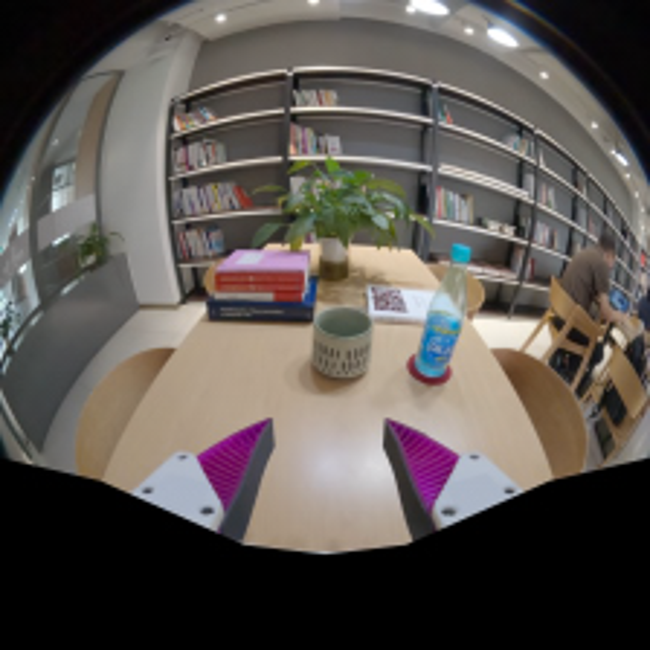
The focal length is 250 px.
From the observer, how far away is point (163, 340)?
5.660 feet

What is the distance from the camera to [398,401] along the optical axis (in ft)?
1.221

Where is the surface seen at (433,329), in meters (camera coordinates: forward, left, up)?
(0.371, -0.167, -0.008)

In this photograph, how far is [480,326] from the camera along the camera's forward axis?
6.384 feet

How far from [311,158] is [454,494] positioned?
1.976 m

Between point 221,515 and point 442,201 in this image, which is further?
point 442,201

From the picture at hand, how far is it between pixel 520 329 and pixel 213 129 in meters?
3.345

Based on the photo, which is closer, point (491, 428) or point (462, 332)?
point (491, 428)

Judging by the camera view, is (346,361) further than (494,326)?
No

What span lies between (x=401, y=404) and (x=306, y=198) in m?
0.554

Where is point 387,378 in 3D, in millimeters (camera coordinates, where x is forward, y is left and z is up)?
(416, -104, -93)

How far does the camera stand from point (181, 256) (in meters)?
2.119

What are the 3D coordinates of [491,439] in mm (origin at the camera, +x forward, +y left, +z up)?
(290, -250, -174)

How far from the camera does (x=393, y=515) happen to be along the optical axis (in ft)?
0.718

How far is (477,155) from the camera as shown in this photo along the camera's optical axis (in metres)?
1.537

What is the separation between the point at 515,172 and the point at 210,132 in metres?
2.849

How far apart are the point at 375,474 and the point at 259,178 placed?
7.256 feet

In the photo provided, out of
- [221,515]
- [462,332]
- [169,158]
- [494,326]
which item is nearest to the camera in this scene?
[221,515]

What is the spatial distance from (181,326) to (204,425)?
1.907 m

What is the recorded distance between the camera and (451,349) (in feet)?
1.236

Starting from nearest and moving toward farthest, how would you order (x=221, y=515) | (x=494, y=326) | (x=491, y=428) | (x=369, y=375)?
(x=221, y=515) → (x=491, y=428) → (x=369, y=375) → (x=494, y=326)

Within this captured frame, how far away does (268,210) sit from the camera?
1740 millimetres

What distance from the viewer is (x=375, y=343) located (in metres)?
0.501
